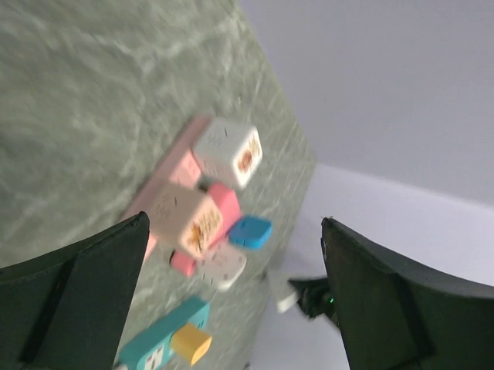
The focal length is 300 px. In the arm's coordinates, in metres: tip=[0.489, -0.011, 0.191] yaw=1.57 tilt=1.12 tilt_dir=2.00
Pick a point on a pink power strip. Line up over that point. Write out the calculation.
Pink power strip: at (179, 169)
Where the gripper would land: (30, 155)
Error right in the image ≈ 0.129 m
Error up in the image ≈ -0.057 m
Image right, in the arm's axes = (cos(yaw), sin(yaw)) = (cos(1.57), sin(1.57)) = (0.001, 1.000)
Image up, in the arm's axes = (-sin(yaw), cos(yaw)) = (-1.000, 0.001)
Move = error right * image right + error up * image up = 0.129 * (0.001, 1.000) + (-0.057) * (-1.000, 0.001) = (0.057, 0.129) m
Target = tip + move = (0.489, -0.011) + (0.057, 0.129) = (0.546, 0.118) m
Length of the move = sqrt(0.057^2 + 0.129^2) = 0.141 m
Lined up already (within 0.02 m)? 0.141 >= 0.02, so no
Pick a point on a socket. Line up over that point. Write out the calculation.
Socket: at (148, 351)
Where the gripper would land: (30, 155)
Error right in the image ≈ 0.045 m
Error up in the image ≈ -0.281 m
Image right, in the arm's axes = (cos(yaw), sin(yaw)) = (cos(1.57), sin(1.57)) = (0.001, 1.000)
Image up, in the arm's axes = (-sin(yaw), cos(yaw)) = (-1.000, 0.001)
Move = error right * image right + error up * image up = 0.045 * (0.001, 1.000) + (-0.281) * (-1.000, 0.001) = (0.281, 0.045) m
Target = tip + move = (0.489, -0.011) + (0.281, 0.045) = (0.770, 0.034) m
Length of the move = sqrt(0.281^2 + 0.045^2) = 0.285 m
Lined up already (within 0.02 m)? 0.285 >= 0.02, so no
